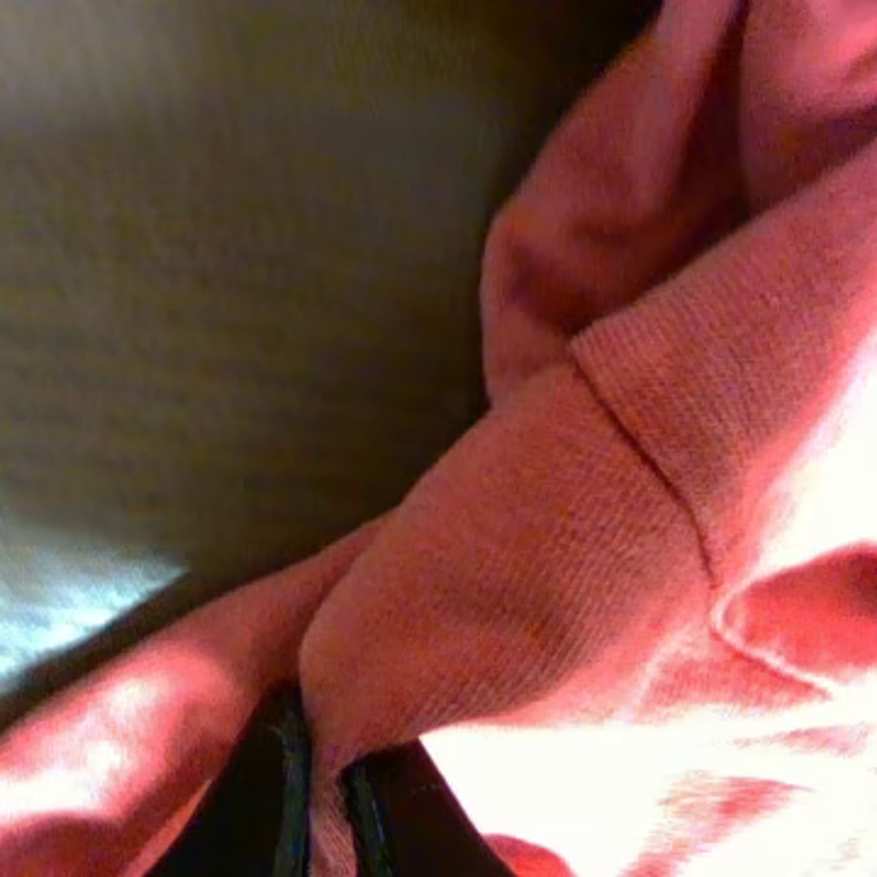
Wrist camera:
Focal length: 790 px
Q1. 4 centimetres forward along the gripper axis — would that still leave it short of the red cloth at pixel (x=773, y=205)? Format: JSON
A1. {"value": false}

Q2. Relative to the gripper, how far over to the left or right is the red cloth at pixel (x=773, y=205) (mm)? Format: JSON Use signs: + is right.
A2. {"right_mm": 51}

